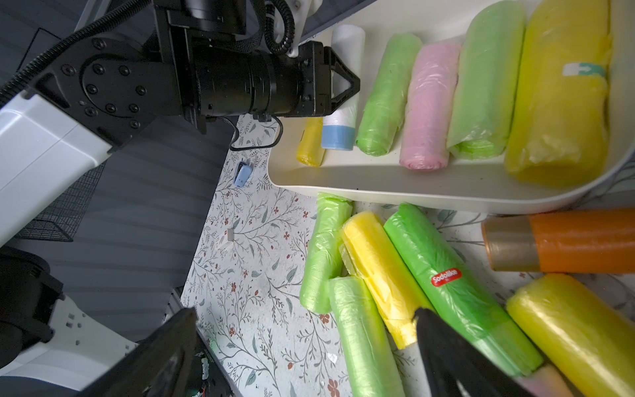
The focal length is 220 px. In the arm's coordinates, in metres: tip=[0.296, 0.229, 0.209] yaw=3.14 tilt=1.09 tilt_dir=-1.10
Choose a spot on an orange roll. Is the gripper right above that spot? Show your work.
Orange roll: pixel (567, 240)
Going straight down, the gripper lands at: (435, 316)
Error right in the image: about 0.106 m
Error up in the image: about 0.047 m
Image right, in the arm's axes = (cos(yaw), sin(yaw)) = (cos(3.14), sin(3.14)) = (-1.000, 0.002)
Image up, in the arm's axes = (-sin(yaw), cos(yaw)) = (-0.002, -1.000)
Move = error right * image right + error up * image up = 0.106 * (-1.000, 0.002) + 0.047 * (-0.002, -1.000) = (-0.106, -0.047) m
Goal = tip + move = (0.296, 0.229) + (-0.106, -0.047) = (0.190, 0.182) m
Distance to move = sqrt((-0.106)^2 + (-0.047)^2) = 0.116 m
Lined up (within 0.02 m)? 0.116 >= 0.02, so no
